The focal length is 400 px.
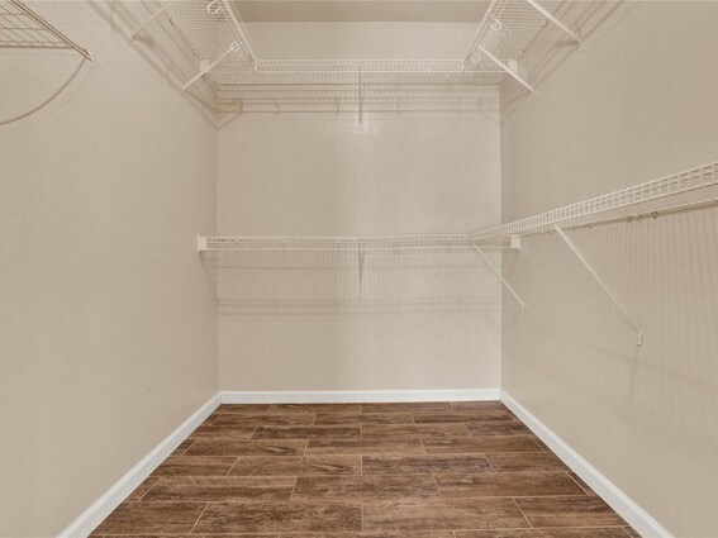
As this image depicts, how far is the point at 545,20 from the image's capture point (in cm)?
198

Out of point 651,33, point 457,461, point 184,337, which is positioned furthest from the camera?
point 184,337

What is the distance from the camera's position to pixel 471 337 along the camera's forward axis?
8.82 ft

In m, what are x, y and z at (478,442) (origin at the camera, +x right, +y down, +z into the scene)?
(0.62, 0.90, 2.03)

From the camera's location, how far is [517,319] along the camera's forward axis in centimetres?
242

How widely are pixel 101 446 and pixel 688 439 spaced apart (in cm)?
195

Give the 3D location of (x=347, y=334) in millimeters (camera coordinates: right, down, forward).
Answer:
(-74, 446, 2692)

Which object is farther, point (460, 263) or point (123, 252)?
point (460, 263)

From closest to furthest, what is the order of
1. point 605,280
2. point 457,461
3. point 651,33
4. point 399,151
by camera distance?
point 651,33 → point 605,280 → point 457,461 → point 399,151

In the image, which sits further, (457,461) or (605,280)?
(457,461)

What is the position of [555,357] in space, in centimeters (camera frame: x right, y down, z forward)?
(98, 44, 194)

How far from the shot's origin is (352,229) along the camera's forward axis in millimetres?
2681

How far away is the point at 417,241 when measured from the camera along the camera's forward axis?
2682 mm

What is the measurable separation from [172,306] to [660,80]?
2214 millimetres

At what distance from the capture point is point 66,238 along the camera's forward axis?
1.31 m

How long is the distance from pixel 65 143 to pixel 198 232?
1083mm

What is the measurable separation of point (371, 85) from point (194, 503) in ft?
8.31

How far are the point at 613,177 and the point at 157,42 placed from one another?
2.09m

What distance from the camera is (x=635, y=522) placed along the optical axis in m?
1.35

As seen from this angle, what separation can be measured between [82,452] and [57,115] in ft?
3.63

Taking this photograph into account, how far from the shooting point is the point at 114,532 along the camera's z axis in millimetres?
1410

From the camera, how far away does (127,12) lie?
5.46ft

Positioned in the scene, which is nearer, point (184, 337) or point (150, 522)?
point (150, 522)
